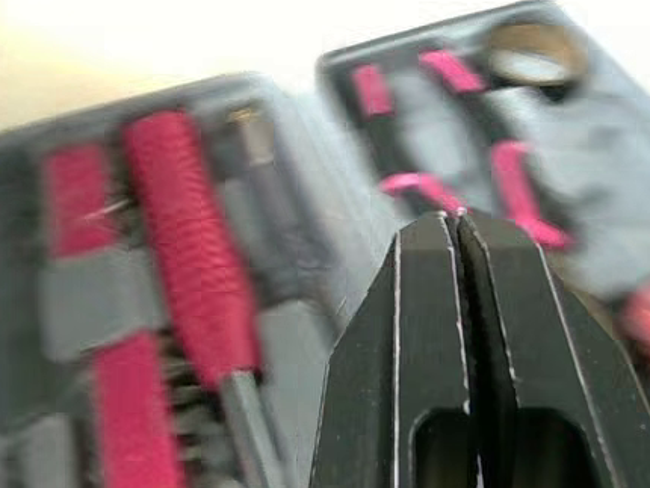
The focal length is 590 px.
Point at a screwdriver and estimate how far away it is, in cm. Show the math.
Position in the image: (207, 284)
Opposite edges: (182, 345), (256, 325)
Apparent span = √((256 - 182)² + (345 - 325)²) = 77 px
True span ≈ 2.0 cm
Depth = focal length × true span / apparent span = 590 × 2.0 / 77 = 15.3 cm
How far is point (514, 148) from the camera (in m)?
0.197
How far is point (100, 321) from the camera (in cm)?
15.8
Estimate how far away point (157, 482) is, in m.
0.133
